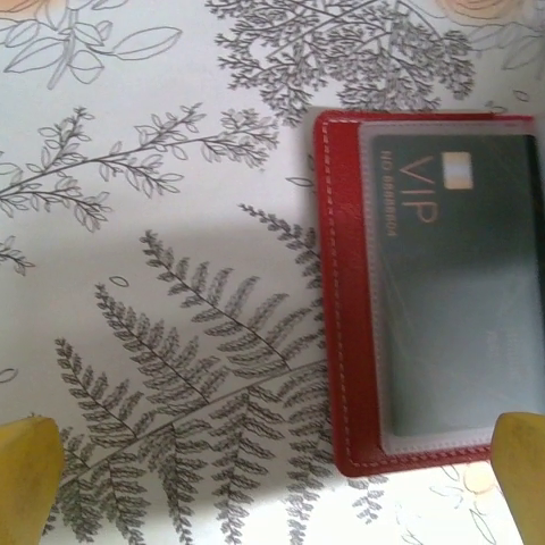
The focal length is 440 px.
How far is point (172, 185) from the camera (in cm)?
12.7
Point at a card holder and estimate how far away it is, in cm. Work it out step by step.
Location: (443, 332)
Edge pixels: (447, 114), (447, 462)
Apparent size = 462 − 114 = 348 px
Physical size ≈ 10.2 cm
Depth = focal length × physical size / apparent size = 440 × 10.2 / 348 = 12.9 cm
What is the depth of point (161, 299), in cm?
12.5
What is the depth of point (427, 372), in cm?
12.6
